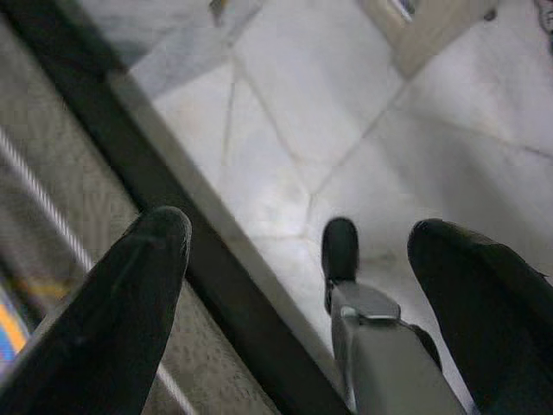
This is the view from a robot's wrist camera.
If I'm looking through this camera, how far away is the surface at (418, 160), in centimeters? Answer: approximately 62.9 centimeters
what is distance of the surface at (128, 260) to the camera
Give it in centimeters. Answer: approximately 6.8 centimeters
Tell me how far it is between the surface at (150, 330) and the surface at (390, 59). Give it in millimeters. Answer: approximately 661 millimeters
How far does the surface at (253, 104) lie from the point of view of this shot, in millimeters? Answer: approximately 670 millimeters
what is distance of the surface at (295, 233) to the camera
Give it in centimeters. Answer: approximately 66.9 centimeters
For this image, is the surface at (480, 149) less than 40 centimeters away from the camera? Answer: no
